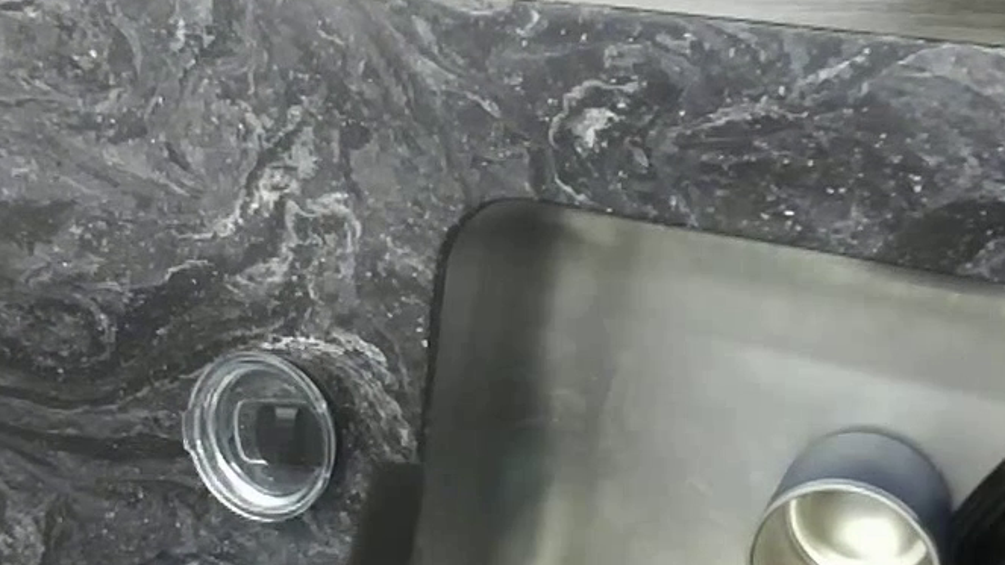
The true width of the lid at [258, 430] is 9.3 centimetres.
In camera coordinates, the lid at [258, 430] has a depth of 60.1 centimetres.
